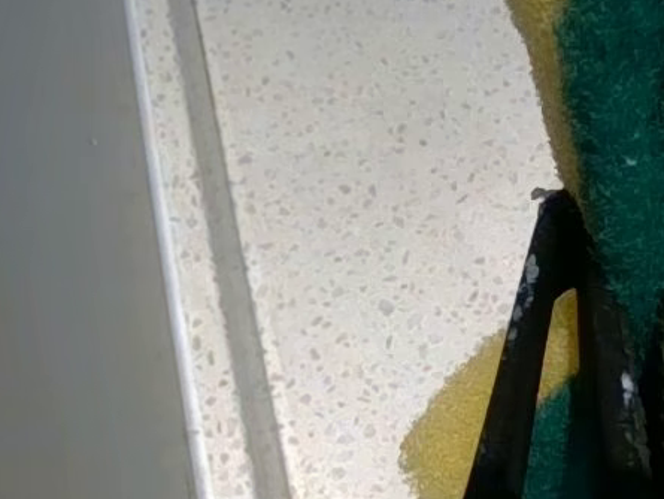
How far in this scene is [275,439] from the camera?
12.78 inches

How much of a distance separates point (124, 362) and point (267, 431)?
0.068 m

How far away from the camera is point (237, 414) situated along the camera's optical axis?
0.965 ft

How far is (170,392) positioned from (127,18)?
15.5cm

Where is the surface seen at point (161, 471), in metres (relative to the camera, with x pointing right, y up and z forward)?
(-0.041, -0.056, 0.260)

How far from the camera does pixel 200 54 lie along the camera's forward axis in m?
0.410

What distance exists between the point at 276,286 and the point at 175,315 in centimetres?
5.5

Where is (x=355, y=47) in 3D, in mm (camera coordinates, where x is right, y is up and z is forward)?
(11, 83, 405)

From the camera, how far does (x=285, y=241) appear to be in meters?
0.365

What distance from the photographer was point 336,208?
0.368 meters

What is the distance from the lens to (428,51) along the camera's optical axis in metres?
0.396

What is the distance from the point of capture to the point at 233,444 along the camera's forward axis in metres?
0.289

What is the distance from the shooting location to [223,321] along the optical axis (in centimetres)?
30.9

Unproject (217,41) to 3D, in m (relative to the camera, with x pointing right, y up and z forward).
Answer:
(-0.045, 0.086, 0.418)

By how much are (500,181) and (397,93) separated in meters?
0.059

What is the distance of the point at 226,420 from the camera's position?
0.292 metres

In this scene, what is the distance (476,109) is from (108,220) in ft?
0.510
